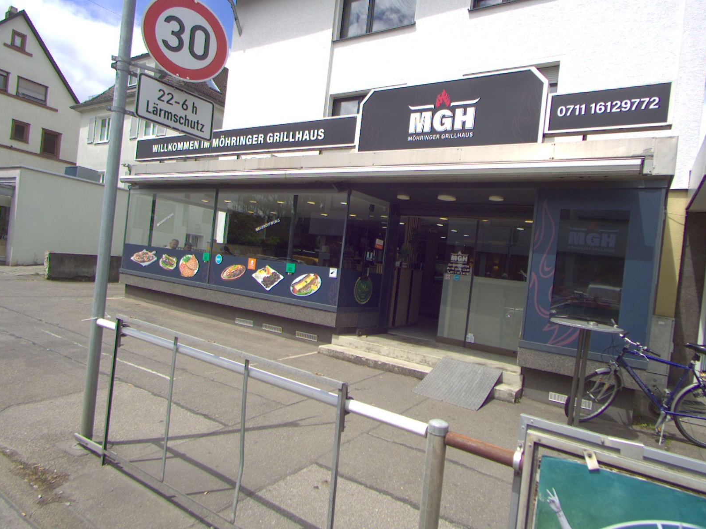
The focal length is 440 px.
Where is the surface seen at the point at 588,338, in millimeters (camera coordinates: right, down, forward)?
(2464, 750, 4460)

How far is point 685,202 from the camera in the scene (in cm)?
697

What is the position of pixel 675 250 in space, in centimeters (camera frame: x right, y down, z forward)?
(531, -23, 701)

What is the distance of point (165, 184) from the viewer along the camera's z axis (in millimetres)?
9954

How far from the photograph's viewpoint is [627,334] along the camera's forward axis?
467 cm

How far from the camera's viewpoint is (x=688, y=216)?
6.97 m

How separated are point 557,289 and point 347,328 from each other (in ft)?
11.2

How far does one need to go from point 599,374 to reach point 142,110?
191 inches

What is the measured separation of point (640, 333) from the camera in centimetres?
478

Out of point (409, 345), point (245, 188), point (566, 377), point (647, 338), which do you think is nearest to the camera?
point (647, 338)

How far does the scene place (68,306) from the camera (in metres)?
8.85

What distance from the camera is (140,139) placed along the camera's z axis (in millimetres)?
21229

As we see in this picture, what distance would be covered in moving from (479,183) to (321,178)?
2.46 meters

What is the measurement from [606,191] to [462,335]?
327cm

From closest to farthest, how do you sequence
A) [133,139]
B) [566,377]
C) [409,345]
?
[566,377]
[409,345]
[133,139]

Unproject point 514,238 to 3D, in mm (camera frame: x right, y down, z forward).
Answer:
(4967, -770, 13245)

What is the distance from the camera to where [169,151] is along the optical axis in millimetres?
9953

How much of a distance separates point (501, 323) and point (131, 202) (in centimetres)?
1529

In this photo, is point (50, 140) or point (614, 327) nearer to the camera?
point (614, 327)

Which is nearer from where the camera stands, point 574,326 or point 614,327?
point 574,326

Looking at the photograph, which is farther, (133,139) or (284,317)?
(133,139)

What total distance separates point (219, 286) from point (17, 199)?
997cm

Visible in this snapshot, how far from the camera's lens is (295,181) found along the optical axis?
778 centimetres
